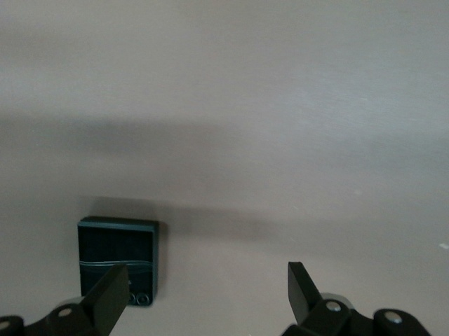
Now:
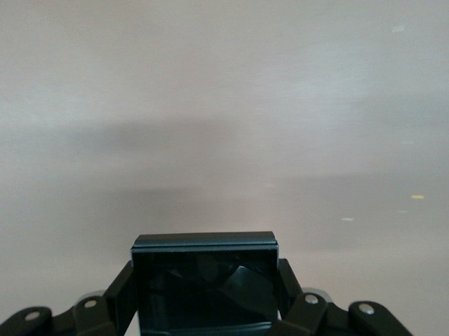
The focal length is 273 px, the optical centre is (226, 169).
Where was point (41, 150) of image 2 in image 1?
[94, 114]
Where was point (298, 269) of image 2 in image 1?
[376, 299]
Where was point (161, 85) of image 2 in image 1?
[253, 55]
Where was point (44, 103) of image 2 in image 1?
[108, 59]
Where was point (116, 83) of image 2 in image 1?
[199, 45]
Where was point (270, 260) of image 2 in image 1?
moved
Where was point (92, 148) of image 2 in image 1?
[155, 120]
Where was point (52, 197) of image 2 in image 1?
[96, 173]
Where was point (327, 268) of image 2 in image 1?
[412, 303]
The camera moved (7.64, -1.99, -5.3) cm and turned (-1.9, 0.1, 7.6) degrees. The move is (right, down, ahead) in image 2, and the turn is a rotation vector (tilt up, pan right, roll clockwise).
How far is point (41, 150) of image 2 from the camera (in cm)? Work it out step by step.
In image 1: (94, 114)
Lens distortion: small
Corrected for the turn = (94, 114) rotated by (1.9, -0.1, -7.6) degrees = (86, 123)
Shift in x = 86 − 41 = 45 px
Pixels from centre = 86 − 226 = -140 px
Depth = (focal length × move right − pixels from centre × move ahead) / shift = (273 × 7.64 − (-140) × (-5.3)) / 45 = (2085.72 − 742) / 45 = 1343.72 / 45 = 29.9 cm
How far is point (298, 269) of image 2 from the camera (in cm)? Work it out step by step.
In image 1: (376, 299)
Lens distortion: small
Corrected for the turn = (376, 299) rotated by (1.9, -0.1, -7.6) degrees = (388, 267)
Shift in x = 388 − 298 = 90 px
Pixels from centre = 388 − 226 = 162 px
Depth = (focal length × move right − pixels from centre × move ahead) / shift = (273 × 7.64 − 162 × (-5.3)) / 90 = (2085.72 − (-858.6)) / 90 = 2944.32 / 90 = 32.7 cm
